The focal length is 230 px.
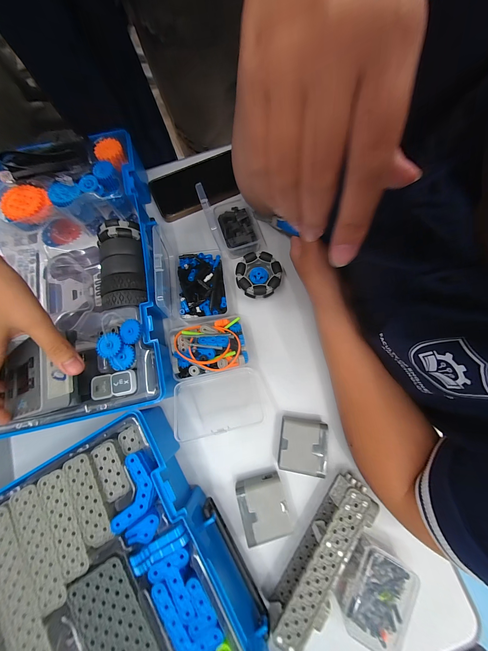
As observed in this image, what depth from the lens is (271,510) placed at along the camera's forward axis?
247mm

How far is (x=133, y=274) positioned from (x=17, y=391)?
167 millimetres

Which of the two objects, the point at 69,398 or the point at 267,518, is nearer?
the point at 69,398

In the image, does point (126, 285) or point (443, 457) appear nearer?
point (443, 457)

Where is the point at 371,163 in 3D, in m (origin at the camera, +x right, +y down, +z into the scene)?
(0.052, -0.067, 0.095)

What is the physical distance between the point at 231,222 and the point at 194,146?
0.237m

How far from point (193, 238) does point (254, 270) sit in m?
0.110

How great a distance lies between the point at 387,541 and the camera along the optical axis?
255mm

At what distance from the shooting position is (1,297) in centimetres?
18.2

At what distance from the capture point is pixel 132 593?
0.639 ft

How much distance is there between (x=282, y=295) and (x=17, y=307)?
274 mm

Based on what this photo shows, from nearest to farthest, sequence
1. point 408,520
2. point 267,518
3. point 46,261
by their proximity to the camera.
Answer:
point 408,520, point 267,518, point 46,261

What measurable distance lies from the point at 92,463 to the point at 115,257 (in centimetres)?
21.8

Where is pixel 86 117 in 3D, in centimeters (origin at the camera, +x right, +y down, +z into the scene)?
(-20.0, -26.5, 29.3)

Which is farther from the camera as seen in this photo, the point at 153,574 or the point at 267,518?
the point at 267,518

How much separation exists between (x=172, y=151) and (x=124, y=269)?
0.239m

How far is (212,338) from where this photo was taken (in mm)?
280

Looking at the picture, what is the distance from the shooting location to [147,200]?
36.3 centimetres

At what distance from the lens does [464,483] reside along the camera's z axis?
16.9cm

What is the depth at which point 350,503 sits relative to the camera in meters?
0.233

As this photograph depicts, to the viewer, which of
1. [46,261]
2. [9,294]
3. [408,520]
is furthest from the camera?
[46,261]

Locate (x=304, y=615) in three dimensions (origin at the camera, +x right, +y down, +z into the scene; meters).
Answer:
(0.055, 0.267, 0.212)

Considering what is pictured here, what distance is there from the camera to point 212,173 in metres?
0.375
